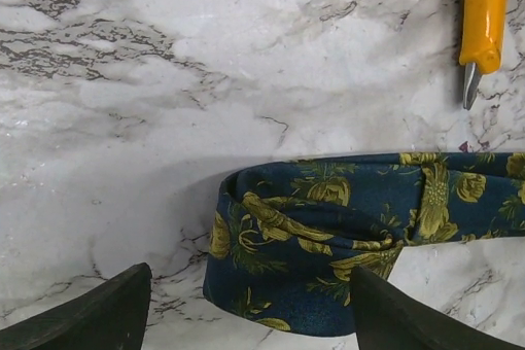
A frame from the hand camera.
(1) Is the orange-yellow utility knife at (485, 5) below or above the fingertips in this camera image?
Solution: Above.
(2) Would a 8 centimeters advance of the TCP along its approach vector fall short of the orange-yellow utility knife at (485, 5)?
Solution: Yes.
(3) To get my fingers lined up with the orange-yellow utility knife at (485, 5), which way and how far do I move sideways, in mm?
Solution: 114 millimeters right.
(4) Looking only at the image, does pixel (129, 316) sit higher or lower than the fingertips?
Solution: Lower.
